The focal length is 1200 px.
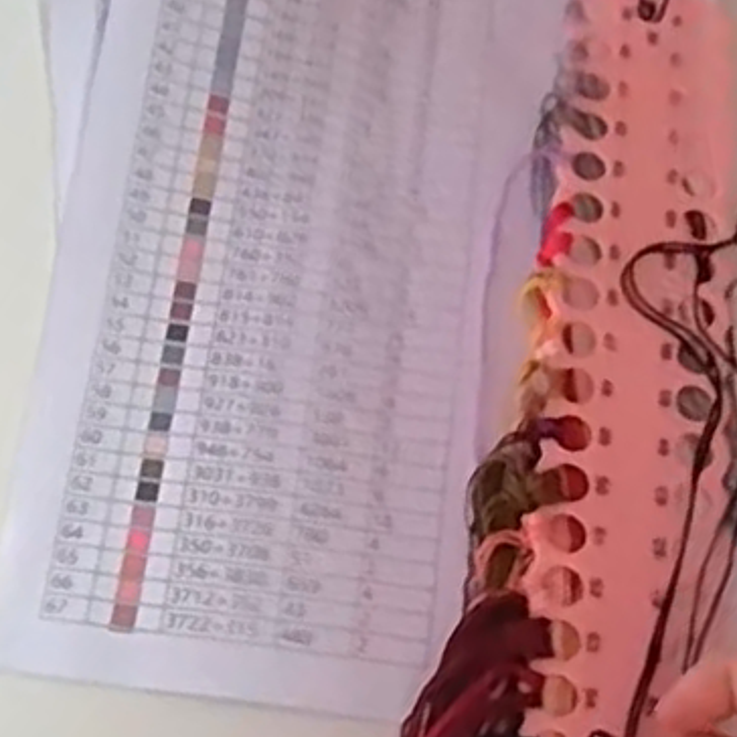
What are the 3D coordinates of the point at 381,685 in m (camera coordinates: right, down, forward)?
(0.004, 0.090, 0.338)

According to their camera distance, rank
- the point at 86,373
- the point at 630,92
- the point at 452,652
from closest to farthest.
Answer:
1. the point at 452,652
2. the point at 86,373
3. the point at 630,92

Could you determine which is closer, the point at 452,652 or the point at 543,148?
the point at 452,652

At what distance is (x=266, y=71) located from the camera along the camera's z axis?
42.0 cm

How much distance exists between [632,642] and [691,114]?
0.181 metres

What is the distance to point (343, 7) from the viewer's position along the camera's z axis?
1.419ft

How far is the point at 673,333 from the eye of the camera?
38.1 centimetres

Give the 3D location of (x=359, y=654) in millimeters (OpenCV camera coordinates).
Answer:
(-3, 82, 341)

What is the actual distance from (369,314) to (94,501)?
4.12 inches

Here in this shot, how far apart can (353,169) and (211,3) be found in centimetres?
7.6

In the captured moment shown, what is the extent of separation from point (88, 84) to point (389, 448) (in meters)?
0.164

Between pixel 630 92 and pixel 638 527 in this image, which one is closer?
pixel 638 527

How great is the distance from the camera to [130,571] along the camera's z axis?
0.350 metres

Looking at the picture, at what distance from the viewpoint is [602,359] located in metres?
0.375

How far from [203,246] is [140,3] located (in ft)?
0.293

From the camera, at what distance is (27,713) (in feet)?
1.109

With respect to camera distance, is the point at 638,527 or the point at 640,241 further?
the point at 640,241

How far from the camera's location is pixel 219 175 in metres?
0.405

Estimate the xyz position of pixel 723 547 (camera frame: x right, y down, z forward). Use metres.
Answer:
(0.103, 0.052, 0.353)

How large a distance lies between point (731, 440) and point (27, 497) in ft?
0.697

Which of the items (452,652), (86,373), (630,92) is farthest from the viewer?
(630,92)

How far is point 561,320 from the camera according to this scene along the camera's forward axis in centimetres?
37.9

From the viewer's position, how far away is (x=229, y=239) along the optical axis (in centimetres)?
39.7
